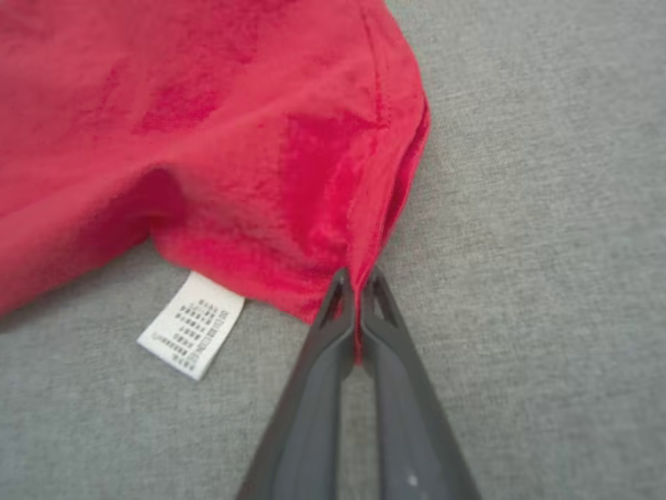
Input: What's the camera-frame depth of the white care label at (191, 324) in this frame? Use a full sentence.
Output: The camera is 11.4 centimeters from the white care label at (191, 324).
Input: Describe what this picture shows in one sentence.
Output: A dark two-fingered gripper pinches the edge of a red cloth item with a white printed tag, which lies on a grey fabric-like surface.
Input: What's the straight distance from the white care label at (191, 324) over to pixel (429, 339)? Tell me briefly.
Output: Roughly 7.6 centimeters.
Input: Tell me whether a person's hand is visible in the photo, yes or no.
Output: No, there isn't one in view.
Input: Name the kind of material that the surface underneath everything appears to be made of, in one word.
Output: Fabric
